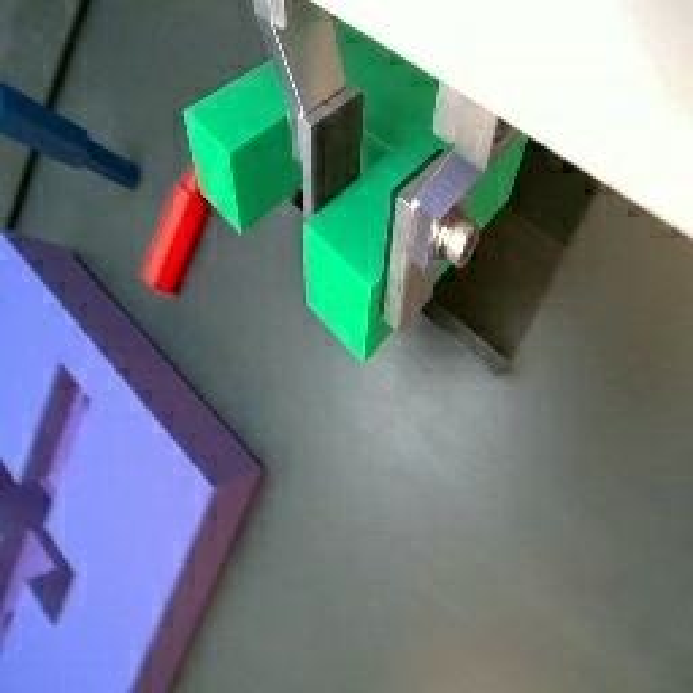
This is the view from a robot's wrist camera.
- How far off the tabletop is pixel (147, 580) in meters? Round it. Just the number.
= 0.05
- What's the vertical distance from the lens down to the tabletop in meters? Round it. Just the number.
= 0.24
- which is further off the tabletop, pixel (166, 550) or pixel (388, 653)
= pixel (166, 550)
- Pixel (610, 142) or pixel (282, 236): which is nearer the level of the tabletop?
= pixel (282, 236)
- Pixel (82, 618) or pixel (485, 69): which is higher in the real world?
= pixel (485, 69)
